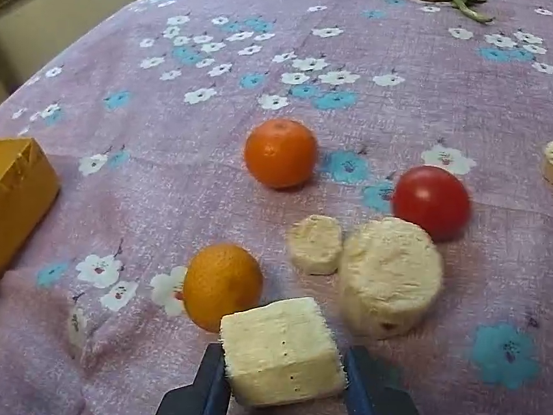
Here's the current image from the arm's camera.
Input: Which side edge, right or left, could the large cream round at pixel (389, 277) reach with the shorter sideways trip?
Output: right
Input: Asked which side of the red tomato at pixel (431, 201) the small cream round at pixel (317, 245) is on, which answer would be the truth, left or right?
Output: left
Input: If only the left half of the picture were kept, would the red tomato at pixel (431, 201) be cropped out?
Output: yes
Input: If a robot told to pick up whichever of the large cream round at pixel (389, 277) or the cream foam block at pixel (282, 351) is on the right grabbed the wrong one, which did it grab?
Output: the cream foam block
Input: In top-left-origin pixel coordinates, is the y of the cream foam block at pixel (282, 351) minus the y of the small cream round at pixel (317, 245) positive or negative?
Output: positive
